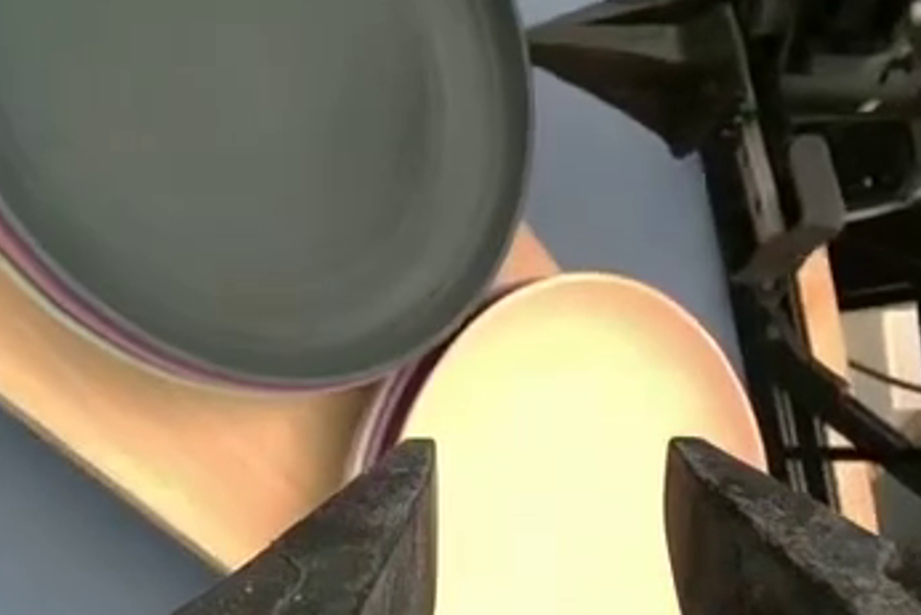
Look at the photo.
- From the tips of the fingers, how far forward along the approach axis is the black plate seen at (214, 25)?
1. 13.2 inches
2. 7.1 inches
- 2
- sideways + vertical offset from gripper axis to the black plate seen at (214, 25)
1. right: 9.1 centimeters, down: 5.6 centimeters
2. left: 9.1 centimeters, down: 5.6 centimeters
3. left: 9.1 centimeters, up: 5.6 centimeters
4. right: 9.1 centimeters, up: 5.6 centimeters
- 3
